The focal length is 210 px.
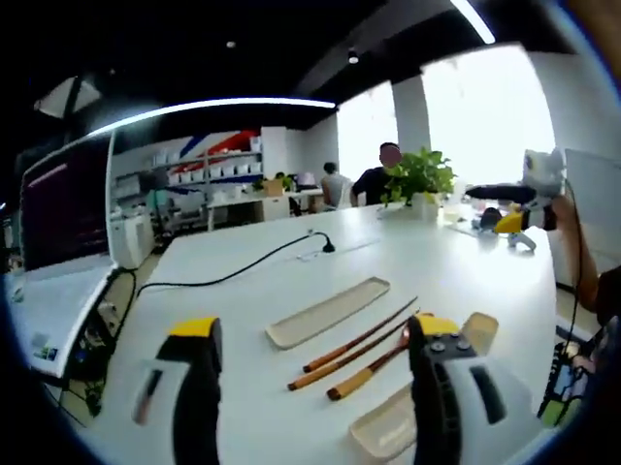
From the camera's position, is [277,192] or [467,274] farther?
[277,192]

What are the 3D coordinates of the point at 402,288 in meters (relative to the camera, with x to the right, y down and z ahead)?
(0.165, 0.112, 0.357)

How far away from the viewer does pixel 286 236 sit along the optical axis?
0.768m

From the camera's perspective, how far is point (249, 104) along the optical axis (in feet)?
12.232

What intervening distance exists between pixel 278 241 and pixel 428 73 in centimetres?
309.5

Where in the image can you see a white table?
[243, 266]

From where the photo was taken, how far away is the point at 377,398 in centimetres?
14.6

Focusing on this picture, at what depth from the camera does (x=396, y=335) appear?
237 millimetres

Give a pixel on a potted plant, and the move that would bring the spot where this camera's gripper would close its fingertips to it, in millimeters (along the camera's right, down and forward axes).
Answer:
(419, 177), offset (508, -307, 762)

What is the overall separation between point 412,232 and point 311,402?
69.2cm

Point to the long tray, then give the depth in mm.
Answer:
(328, 311), 312 mm

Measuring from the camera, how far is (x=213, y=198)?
108.84 inches

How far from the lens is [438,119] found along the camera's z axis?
6.822ft

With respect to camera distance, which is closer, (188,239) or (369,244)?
(369,244)

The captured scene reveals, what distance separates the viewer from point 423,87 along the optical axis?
2.062 metres

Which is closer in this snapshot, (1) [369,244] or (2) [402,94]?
(1) [369,244]

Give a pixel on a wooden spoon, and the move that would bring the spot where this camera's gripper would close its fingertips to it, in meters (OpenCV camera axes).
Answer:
(355, 382), offset (0.044, 0.111, 0.044)

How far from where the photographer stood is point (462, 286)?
0.321m

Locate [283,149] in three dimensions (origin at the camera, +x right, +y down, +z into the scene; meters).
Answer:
(-0.838, -2.049, 4.861)

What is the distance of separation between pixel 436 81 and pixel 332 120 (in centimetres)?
262.3

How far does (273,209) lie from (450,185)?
234.5 cm
